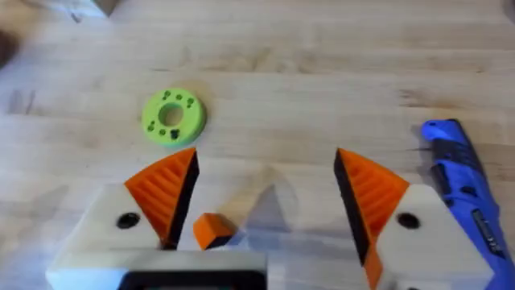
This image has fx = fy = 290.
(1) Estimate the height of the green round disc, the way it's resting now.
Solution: Around 22 mm
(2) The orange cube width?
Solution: Around 45 mm
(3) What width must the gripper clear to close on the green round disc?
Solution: Around 86 mm
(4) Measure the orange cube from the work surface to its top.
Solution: Around 53 mm
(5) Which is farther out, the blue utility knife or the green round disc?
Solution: The green round disc
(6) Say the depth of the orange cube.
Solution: Around 337 mm
